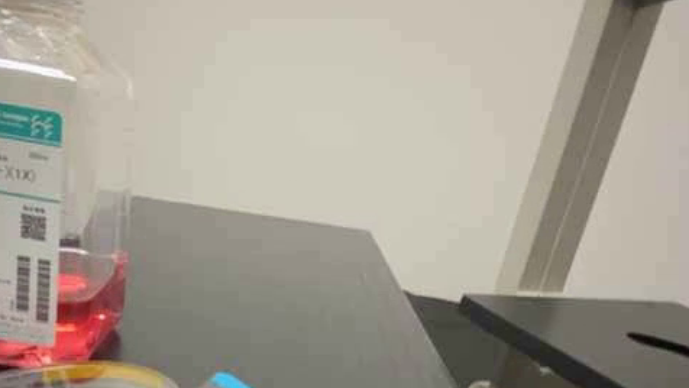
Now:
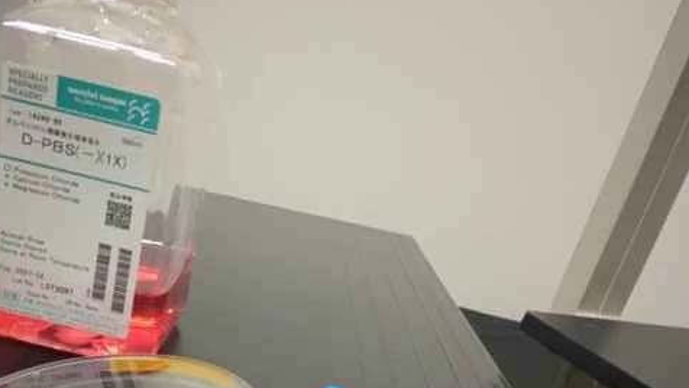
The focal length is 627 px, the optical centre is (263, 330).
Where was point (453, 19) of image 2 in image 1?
[401, 17]
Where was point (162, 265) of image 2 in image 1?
[83, 273]
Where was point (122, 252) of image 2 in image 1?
[41, 263]
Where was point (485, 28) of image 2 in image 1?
[433, 23]
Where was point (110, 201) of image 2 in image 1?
[24, 214]
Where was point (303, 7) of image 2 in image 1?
[253, 15]
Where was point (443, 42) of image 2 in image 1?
[393, 40]
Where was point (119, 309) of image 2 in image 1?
[44, 318]
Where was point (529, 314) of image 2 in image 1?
[466, 297]
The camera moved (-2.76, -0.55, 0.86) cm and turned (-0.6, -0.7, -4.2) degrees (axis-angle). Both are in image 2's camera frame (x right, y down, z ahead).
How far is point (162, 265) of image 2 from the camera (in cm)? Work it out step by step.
In image 1: (83, 273)
Lens distortion: small
With the camera's turn undone = (83, 273) rotated by (0.6, 0.7, 4.2) degrees = (96, 254)
Parallax in x = 96 - 162 = -66 px
Pixels from centre = 96 - 263 = -167 px
Depth = (focal length * move right - pixels from centre * move ahead) / parallax = (627 * (-2.76) - (-167) * 0.86) / (-66) = (-1730.52 - (-143.62)) / (-66) = -1586.9 / (-66) = 24.0 cm
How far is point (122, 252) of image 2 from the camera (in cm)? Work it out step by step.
In image 1: (41, 263)
Lens distortion: small
With the camera's turn undone = (41, 263) rotated by (0.6, 0.7, 4.2) degrees = (55, 241)
Parallax in x = 55 - 122 = -67 px
Pixels from centre = 55 - 263 = -208 px
Depth = (focal length * move right - pixels from centre * move ahead) / parallax = (627 * (-2.76) - (-208) * 0.86) / (-67) = (-1730.52 - (-178.88)) / (-67) = -1551.64 / (-67) = 23.2 cm
